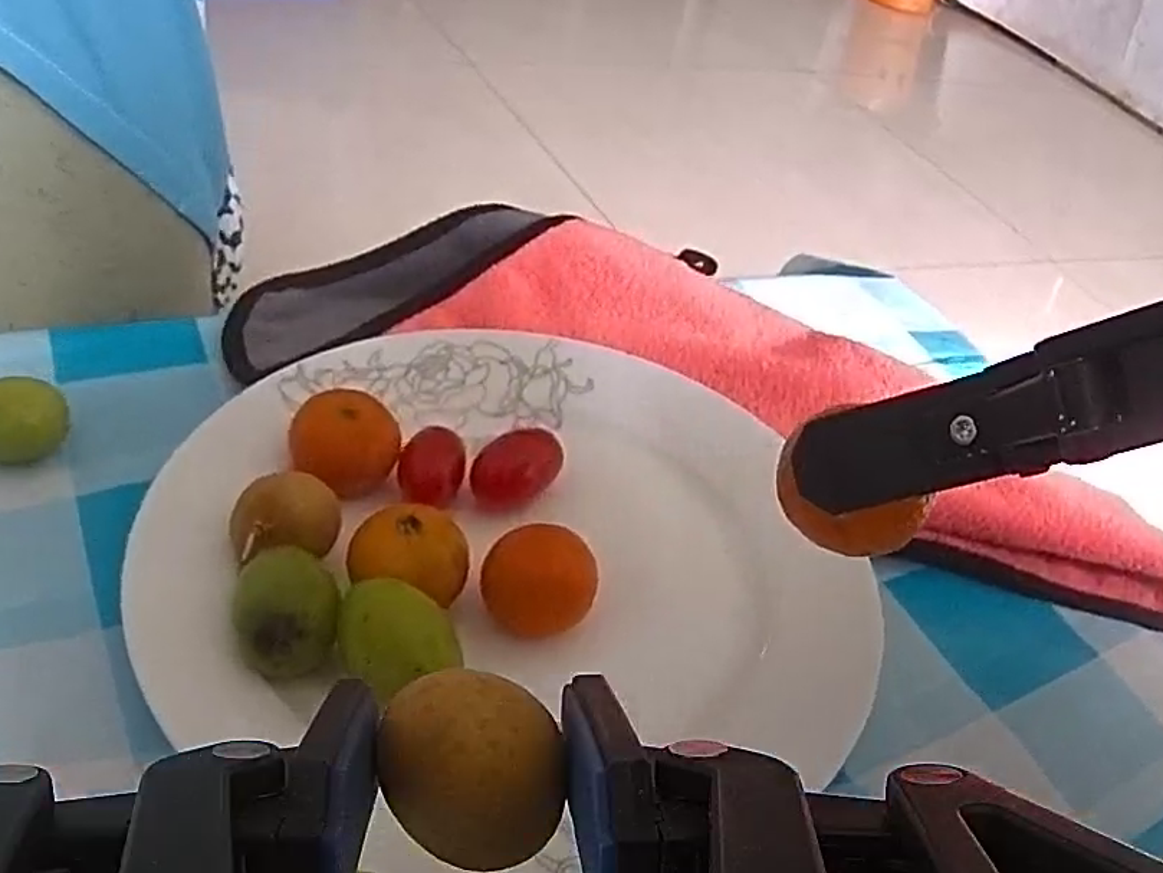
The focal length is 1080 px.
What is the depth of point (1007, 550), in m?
0.320
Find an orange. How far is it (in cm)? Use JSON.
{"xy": [536, 578], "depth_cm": 26.6}
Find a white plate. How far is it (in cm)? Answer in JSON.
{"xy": [729, 630], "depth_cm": 28.4}
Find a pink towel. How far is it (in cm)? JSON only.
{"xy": [1064, 540], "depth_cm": 31.0}
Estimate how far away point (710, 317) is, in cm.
37.0
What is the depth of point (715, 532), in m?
0.311
